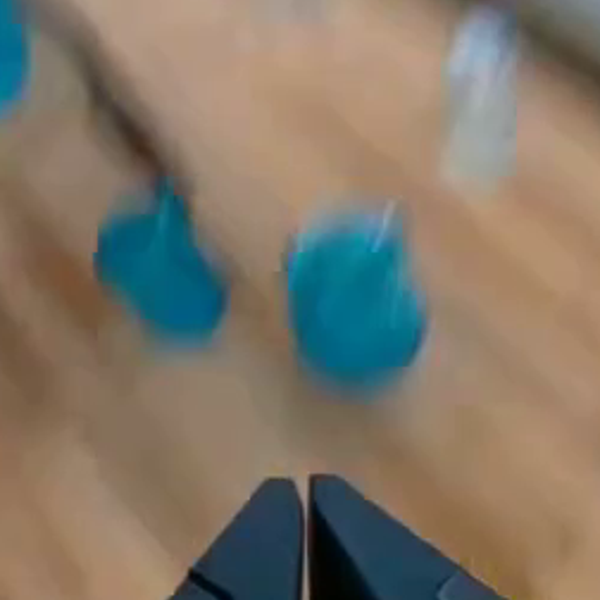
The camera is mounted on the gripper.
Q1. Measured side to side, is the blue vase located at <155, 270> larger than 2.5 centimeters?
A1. Yep

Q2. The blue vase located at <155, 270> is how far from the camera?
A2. About 44.3 centimeters from the camera.

